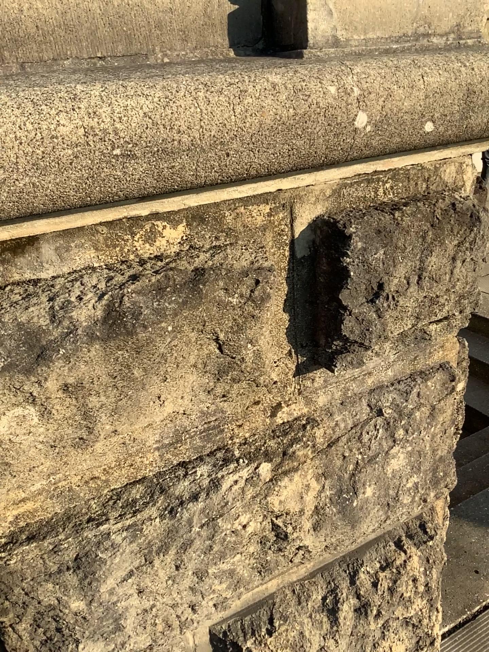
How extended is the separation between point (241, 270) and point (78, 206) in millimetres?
263

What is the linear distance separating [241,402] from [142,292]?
1.29ft

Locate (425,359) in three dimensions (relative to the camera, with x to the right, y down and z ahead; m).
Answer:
(0.43, 0.10, 1.28)

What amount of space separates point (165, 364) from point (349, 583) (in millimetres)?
889

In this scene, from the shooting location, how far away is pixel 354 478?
3.93 feet

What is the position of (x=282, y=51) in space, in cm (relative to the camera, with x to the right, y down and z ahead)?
(7, -47, 96)

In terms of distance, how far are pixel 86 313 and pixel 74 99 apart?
0.26m

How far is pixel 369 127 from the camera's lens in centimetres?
82

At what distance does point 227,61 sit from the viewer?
860 millimetres

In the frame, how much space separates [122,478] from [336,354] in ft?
1.54

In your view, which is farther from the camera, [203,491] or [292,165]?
[203,491]

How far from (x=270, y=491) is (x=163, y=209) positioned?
23.0 inches

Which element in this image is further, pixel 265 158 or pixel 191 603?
pixel 191 603

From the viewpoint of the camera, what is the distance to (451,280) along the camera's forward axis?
3.62 ft

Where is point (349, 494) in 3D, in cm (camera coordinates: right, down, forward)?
(23, 39, 119)

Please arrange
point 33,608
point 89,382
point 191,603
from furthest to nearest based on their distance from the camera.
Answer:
point 191,603, point 33,608, point 89,382

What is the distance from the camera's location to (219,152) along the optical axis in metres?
0.73

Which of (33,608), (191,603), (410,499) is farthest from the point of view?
(410,499)

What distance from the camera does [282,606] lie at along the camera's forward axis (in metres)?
1.27

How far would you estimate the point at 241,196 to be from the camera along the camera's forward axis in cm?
91

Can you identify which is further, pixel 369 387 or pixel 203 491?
pixel 369 387

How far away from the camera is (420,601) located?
4.69ft

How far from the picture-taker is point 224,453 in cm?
107
